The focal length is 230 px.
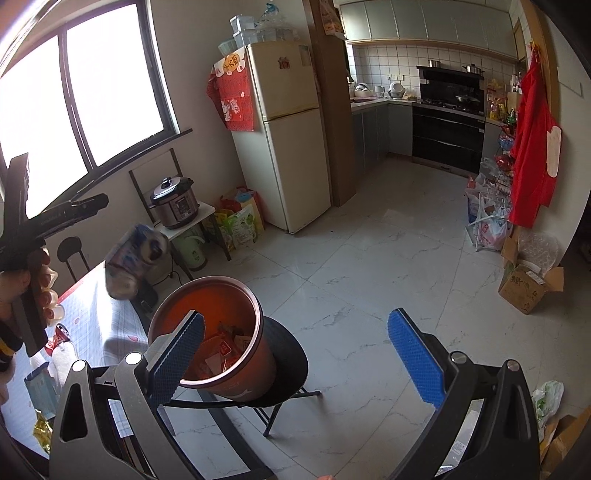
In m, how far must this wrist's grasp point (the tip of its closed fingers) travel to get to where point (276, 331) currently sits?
0.580

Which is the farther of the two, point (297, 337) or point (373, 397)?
point (297, 337)

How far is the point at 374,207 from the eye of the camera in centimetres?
184.2

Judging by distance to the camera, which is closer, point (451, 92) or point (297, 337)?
point (297, 337)

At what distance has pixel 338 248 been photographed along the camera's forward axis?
153.6 cm

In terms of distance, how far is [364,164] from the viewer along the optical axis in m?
2.288

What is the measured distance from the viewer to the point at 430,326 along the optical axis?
0.970 metres

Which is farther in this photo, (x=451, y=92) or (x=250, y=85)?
(x=451, y=92)

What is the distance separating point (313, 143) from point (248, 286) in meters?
1.061

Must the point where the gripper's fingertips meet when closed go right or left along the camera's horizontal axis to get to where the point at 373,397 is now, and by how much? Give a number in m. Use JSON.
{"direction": "right", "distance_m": 0.342}

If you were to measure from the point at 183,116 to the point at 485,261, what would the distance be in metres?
2.367

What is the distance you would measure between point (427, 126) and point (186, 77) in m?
2.520

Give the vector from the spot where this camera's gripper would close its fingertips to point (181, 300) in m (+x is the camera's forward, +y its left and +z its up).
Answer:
(0.351, 0.266, -0.092)

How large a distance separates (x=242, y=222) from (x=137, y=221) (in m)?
0.798

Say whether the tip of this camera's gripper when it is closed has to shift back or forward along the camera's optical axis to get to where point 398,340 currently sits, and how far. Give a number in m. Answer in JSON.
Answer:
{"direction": "back", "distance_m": 0.033}

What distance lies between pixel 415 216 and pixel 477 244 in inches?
22.75

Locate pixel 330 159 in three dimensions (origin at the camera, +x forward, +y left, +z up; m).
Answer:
(1.673, -0.286, 0.675)

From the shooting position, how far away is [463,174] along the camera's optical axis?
6.781ft

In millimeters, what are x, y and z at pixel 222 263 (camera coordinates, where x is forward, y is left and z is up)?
(1612, 527, -129)

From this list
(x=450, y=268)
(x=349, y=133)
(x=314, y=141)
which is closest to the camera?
(x=450, y=268)

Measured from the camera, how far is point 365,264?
1.378m

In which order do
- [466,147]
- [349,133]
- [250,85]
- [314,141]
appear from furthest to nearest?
1. [466,147]
2. [349,133]
3. [314,141]
4. [250,85]

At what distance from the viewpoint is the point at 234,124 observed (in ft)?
4.495

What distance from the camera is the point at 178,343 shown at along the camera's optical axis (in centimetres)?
8.2

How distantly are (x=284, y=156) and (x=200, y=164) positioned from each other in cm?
69.1

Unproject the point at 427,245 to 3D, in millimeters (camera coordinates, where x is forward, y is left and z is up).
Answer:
(1402, -931, 1)

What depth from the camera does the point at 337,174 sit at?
5.719 feet
